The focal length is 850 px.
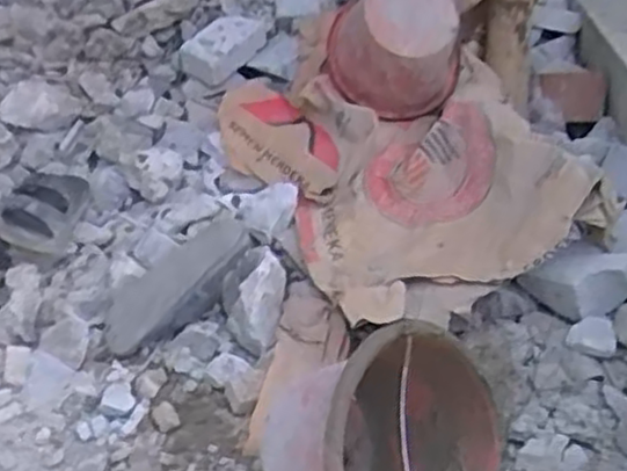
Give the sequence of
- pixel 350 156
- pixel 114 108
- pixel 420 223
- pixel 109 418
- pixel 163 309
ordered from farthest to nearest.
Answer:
pixel 114 108, pixel 350 156, pixel 420 223, pixel 163 309, pixel 109 418

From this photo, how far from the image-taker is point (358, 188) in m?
1.449

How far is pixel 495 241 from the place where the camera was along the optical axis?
1.272 meters

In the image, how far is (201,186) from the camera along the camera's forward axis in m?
1.563

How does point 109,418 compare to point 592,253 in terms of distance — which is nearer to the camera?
point 109,418

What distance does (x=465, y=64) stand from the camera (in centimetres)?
171.1

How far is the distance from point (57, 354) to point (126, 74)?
0.839 m

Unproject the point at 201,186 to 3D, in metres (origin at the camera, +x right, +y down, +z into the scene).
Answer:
(-0.204, -0.090, 1.563)

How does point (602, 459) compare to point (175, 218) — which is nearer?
point (602, 459)

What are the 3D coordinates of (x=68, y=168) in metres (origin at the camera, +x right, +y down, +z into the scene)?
(-0.459, -0.125, 1.627)

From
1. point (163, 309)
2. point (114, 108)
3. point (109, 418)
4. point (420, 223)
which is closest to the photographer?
point (109, 418)

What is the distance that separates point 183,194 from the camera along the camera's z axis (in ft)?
5.057

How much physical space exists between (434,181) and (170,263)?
18.04 inches

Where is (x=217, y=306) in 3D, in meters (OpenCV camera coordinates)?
(-0.147, 0.109, 1.315)

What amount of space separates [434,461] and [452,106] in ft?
2.518

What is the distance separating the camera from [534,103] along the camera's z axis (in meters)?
1.937

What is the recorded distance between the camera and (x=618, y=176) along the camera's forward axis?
1.552m

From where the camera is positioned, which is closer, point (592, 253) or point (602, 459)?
point (602, 459)

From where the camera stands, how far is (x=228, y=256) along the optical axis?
1209 millimetres

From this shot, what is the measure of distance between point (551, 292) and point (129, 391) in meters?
0.623

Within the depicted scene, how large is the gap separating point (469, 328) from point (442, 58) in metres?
0.585

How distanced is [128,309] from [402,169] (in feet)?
1.730

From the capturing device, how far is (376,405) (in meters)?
0.923
